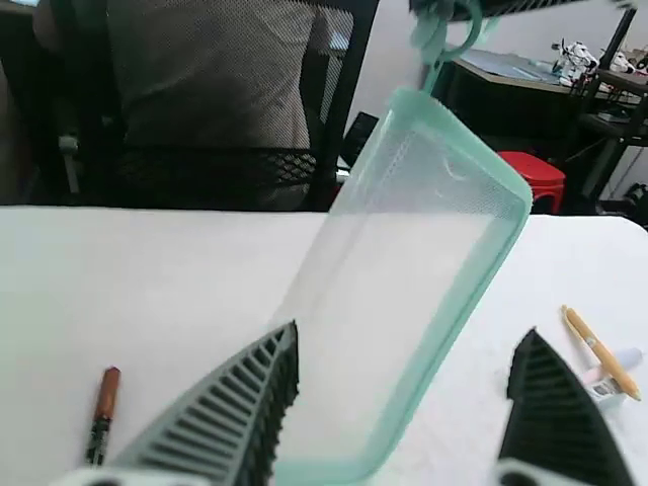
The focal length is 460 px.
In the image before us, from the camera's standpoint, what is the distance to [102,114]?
2.373ft

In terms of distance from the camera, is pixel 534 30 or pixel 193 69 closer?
pixel 193 69

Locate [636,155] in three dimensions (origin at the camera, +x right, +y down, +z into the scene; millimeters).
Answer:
(1503, -426, 2203)

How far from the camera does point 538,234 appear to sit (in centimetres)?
61.6

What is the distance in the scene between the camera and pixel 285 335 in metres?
0.116

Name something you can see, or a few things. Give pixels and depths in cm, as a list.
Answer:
- black chair (234, 112): 75.7 cm

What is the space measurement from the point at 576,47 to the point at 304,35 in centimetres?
174.6

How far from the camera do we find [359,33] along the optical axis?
666 millimetres

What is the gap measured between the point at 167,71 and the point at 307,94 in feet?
0.733

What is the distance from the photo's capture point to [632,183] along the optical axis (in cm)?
227.8

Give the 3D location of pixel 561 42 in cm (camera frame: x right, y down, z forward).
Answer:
(119.1, -101.3, 229.9)

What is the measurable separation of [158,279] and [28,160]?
1.073 m

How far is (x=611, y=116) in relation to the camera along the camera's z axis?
6.132 ft

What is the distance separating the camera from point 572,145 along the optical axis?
2058 mm

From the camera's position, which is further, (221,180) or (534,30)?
(534,30)

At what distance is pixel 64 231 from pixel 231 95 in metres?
0.398

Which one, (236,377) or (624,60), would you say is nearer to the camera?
(236,377)

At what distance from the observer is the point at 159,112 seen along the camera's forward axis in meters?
0.750
